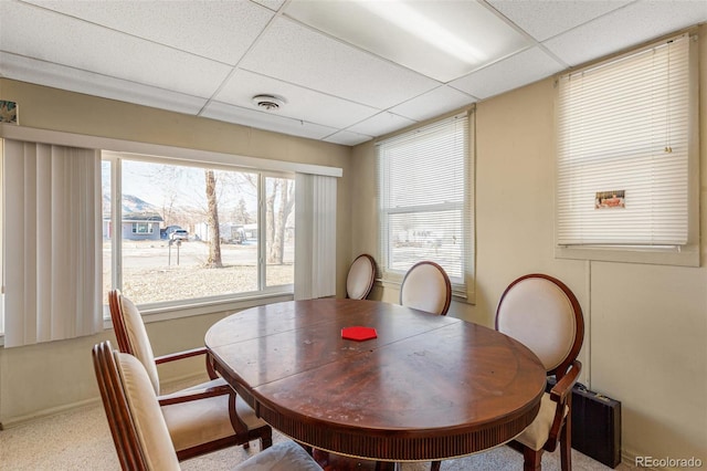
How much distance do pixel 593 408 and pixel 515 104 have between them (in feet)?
6.93

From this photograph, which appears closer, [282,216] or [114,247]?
[114,247]

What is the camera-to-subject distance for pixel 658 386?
1.77m

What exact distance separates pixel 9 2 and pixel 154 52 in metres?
0.59

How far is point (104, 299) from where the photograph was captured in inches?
105

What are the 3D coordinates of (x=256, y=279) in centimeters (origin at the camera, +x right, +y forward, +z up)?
(-107, 347, -48)

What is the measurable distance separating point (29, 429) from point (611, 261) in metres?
4.05

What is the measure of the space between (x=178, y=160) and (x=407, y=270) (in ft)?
8.21

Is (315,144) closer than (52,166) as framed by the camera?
No

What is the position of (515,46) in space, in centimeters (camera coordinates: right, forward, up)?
(95, 185, 111)

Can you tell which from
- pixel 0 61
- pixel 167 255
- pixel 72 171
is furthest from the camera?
pixel 167 255

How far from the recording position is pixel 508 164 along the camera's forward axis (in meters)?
2.45

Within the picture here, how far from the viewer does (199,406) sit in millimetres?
1582

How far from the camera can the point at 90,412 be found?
240 centimetres

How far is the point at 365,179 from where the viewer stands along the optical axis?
3896 mm

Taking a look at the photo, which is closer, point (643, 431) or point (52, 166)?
point (643, 431)

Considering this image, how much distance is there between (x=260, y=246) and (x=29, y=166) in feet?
6.18

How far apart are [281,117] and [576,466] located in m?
3.38

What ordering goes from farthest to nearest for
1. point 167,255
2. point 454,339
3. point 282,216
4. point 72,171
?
point 282,216 → point 167,255 → point 72,171 → point 454,339

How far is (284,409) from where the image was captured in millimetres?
1031

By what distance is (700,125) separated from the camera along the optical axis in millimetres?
1650

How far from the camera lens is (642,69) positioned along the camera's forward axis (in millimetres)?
1822

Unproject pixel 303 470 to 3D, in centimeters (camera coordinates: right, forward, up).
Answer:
(-19, 116, -87)
